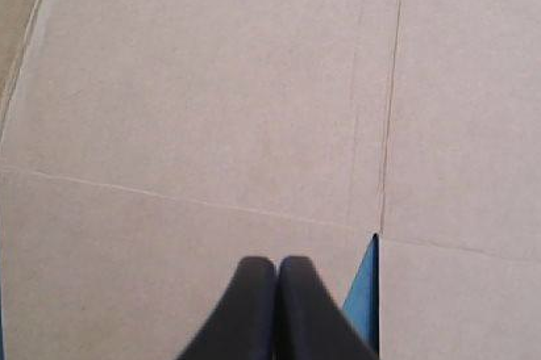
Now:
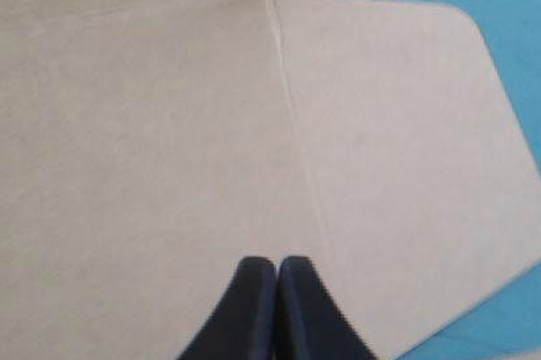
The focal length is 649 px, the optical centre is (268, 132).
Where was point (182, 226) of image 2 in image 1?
[149, 323]
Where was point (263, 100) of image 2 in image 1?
[238, 195]
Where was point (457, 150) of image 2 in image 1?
[415, 260]
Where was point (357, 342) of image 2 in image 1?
on the gripper
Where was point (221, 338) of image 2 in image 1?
on the gripper
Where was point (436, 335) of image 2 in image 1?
out of view
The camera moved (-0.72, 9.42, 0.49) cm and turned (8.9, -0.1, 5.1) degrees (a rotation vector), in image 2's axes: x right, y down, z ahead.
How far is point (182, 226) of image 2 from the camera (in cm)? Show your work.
Same point in image 1: (149, 323)
Lens distortion: small
Without the rotation = (149, 323) rotated by (-8.9, 0.1, -5.1) degrees = (166, 449)
Shift in y = 449 - 226 = 223 px
Pixels from centre = 449 - 132 = 317 px
Depth = (focal length * move down - pixels from centre * move ahead) / shift = (649 * 9.42 - 317 * 0.49) / 223 = (6113.58 - 155.33) / 223 = 5958.25 / 223 = 26.7 cm
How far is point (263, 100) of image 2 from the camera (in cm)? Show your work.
Same point in image 1: (238, 195)
Lens distortion: small
Without the rotation = (238, 195) rotated by (-8.9, 0.1, -5.1) degrees = (249, 302)
Shift in y = 302 - 100 = 202 px
Pixels from centre = 302 - 132 = 170 px
Depth = (focal length * move down - pixels from centre * move ahead) / shift = (649 * 9.42 - 170 * 0.49) / 202 = (6113.58 - 83.3) / 202 = 6030.28 / 202 = 29.9 cm
